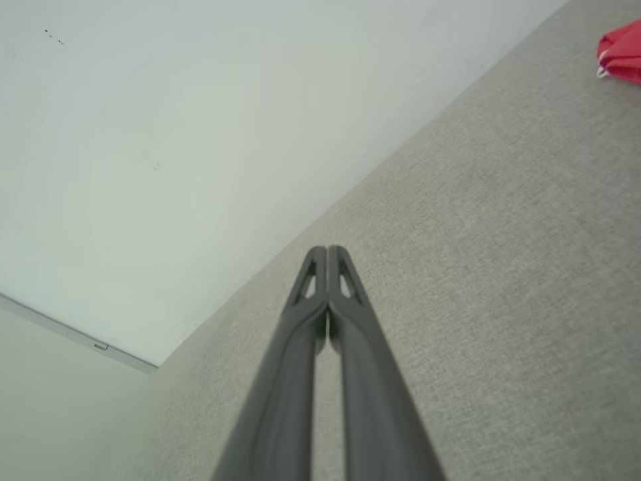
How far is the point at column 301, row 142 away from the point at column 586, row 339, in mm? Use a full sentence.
The direct distance between the point at column 301, row 142 and the point at column 586, row 339 works out to 524 mm.
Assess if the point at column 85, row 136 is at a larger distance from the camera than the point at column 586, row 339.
yes
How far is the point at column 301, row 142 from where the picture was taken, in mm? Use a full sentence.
The distance from the camera to the point at column 301, row 142 comes out to 604 mm.
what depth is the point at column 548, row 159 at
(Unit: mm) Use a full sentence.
The picture puts the point at column 548, row 159 at a depth of 256 mm.
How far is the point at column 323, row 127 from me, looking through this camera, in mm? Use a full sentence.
The camera sees the point at column 323, row 127 at a depth of 588 mm.
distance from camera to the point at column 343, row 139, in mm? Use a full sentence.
Looking through the camera, the point at column 343, row 139 is about 601 mm away.
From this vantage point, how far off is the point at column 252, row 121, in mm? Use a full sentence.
Measured from the camera, the point at column 252, row 121 is 581 mm away.
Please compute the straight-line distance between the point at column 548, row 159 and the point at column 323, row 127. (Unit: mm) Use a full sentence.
A string stretched from the point at column 548, row 159 to the point at column 323, row 127 would measure 401 mm.
